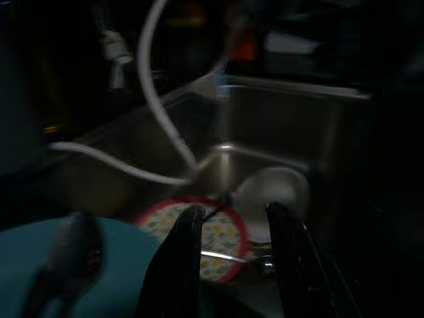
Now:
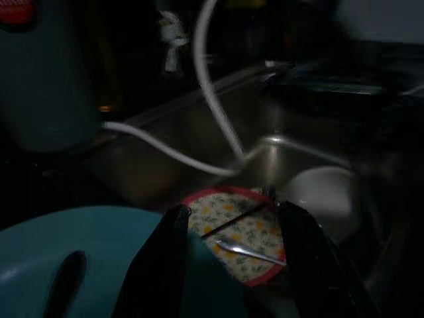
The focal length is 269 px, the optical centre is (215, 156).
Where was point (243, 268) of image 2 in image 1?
[206, 271]
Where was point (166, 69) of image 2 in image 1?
[111, 86]
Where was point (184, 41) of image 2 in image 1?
[129, 59]
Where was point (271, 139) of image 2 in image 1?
[221, 147]
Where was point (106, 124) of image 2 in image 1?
[52, 145]
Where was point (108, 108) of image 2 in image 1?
[54, 128]
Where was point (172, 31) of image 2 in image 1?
[116, 49]
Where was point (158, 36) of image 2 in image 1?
[102, 54]
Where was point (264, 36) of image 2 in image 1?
[205, 51]
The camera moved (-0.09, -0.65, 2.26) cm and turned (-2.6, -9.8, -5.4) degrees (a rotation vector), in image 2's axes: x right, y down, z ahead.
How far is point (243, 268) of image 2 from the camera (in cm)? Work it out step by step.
In image 1: (206, 271)
Lens distortion: small
With the camera's turn undone = (206, 271) rotated by (2.6, 9.8, 5.4) degrees = (242, 258)
Shift in y = 258 − 268 = -10 px
Pixels from centre = 258 − 156 = 102 px
Depth = (focal length × move down − pixels from centre × move ahead) ÷ shift = (269 × (-0.65) − 102 × 2.26) ÷ (-10) = (-174.85 − 230.52) ÷ (-10) = -405.37 ÷ (-10) = 40.5 cm
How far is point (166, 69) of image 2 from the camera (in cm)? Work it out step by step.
In image 1: (111, 86)
Lens distortion: small
With the camera's turn undone = (111, 86) rotated by (2.6, 9.8, 5.4) degrees = (167, 69)
Shift in x = 167 − 166 = 1 px, too small to triangulate
Depth by eye ≈ 48.7 cm
